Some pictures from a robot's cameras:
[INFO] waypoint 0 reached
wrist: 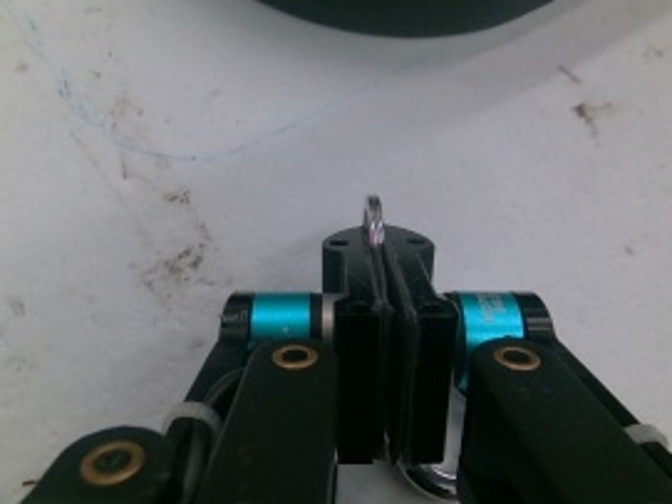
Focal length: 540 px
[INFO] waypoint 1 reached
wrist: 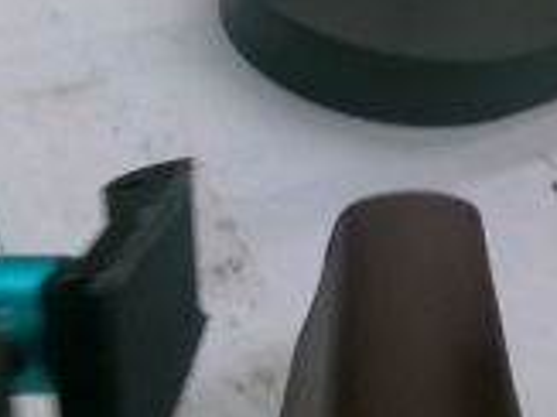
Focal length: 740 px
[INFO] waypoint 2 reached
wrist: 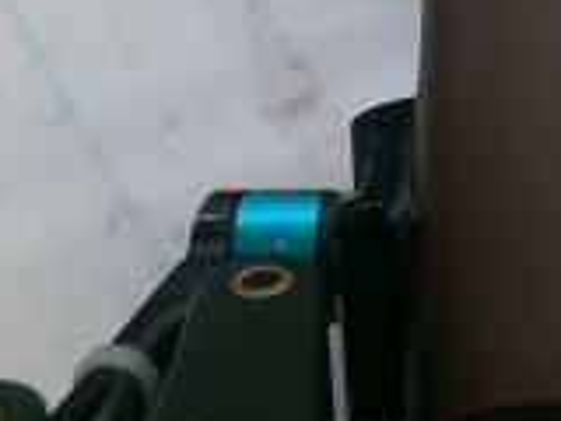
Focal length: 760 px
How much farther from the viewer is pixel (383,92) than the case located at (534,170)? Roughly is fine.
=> 138 mm
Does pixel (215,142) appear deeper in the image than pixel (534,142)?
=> yep
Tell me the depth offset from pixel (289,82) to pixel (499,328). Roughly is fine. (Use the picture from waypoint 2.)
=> -150 mm
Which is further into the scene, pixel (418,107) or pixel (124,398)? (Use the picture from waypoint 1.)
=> pixel (418,107)
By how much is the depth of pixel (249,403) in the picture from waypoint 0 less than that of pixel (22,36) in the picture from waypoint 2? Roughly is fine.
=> 171 mm
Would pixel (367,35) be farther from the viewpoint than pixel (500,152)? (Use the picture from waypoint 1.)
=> yep
